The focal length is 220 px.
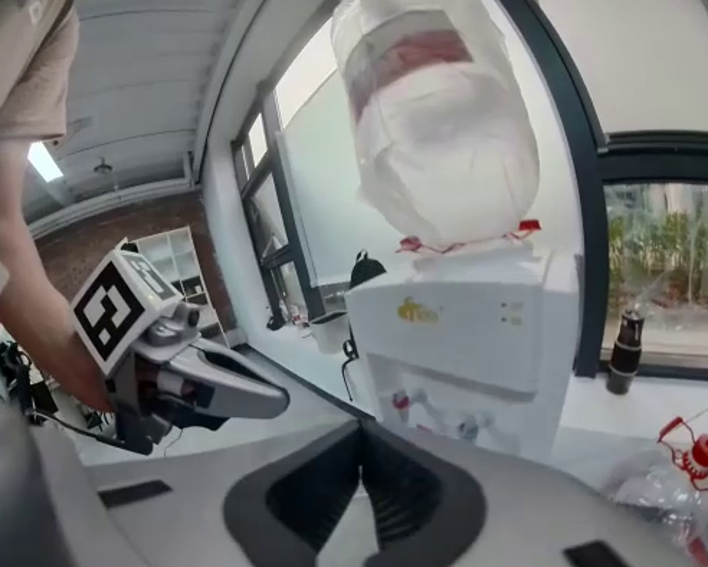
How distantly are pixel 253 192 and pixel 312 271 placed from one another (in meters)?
1.271

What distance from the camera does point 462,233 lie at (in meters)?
0.253

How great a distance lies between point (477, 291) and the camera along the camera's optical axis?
175 millimetres

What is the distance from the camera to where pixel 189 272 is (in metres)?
2.591

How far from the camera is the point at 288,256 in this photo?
1891mm

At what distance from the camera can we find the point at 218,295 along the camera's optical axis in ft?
9.706

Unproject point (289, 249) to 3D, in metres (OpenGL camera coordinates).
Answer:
(-0.506, 0.273, -1.698)

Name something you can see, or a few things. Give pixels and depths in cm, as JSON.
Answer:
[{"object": "dispenser", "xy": [479, 333], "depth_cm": 18.0}]

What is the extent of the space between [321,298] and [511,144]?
5.483 feet

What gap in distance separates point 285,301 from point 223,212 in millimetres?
1221

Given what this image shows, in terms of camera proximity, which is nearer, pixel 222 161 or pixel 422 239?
pixel 422 239

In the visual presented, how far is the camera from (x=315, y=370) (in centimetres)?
140.0

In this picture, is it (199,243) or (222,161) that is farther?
(199,243)

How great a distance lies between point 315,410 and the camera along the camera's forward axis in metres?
1.327

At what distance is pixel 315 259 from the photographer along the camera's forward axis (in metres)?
1.700

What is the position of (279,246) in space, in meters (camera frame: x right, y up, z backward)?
(-0.736, 0.373, -2.123)

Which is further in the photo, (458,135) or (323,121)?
(323,121)

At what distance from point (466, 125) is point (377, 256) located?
1045 millimetres
